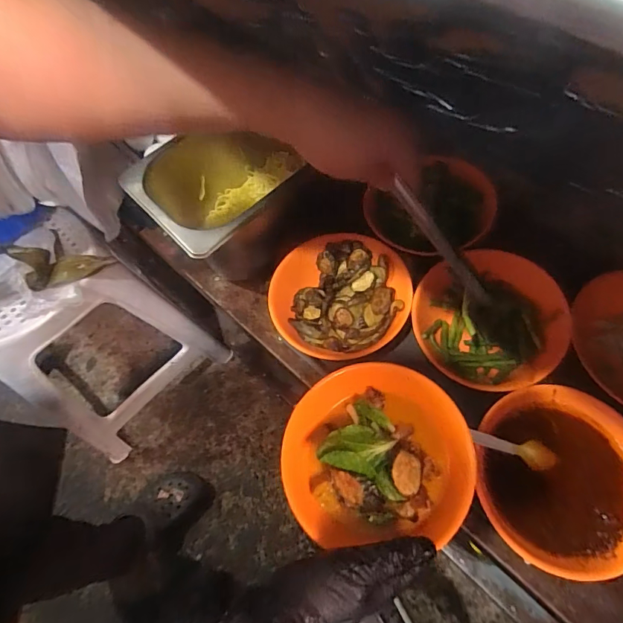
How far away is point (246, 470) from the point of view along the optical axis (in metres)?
1.009

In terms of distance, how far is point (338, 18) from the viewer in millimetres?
90

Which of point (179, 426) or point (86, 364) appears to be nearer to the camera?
point (179, 426)

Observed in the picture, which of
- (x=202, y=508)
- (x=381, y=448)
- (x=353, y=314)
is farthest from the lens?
(x=202, y=508)

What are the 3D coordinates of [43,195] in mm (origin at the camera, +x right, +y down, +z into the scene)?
(-348, -152, 592)

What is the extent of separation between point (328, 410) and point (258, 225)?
26.3 cm

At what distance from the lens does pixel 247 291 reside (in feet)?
2.028

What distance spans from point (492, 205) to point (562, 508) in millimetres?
368

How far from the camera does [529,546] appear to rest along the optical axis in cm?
40.9

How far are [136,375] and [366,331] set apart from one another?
816 millimetres

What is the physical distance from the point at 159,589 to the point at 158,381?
42.8cm

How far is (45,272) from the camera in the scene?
0.732 metres

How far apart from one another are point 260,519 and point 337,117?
0.903 metres

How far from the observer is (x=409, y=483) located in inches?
13.95

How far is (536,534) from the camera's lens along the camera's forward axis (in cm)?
42.3

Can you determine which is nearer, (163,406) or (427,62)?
(427,62)

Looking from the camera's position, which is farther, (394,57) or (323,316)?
(323,316)

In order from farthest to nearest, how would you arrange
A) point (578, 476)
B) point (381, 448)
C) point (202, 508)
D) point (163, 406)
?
point (163, 406) > point (202, 508) > point (578, 476) > point (381, 448)

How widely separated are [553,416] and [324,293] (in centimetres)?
30.4

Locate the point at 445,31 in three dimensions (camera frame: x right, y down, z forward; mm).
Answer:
(23, -49, 73)

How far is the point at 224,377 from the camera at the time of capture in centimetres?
111.3

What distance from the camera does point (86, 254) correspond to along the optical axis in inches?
29.48

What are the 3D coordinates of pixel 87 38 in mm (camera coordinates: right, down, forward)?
(-123, -151, 246)
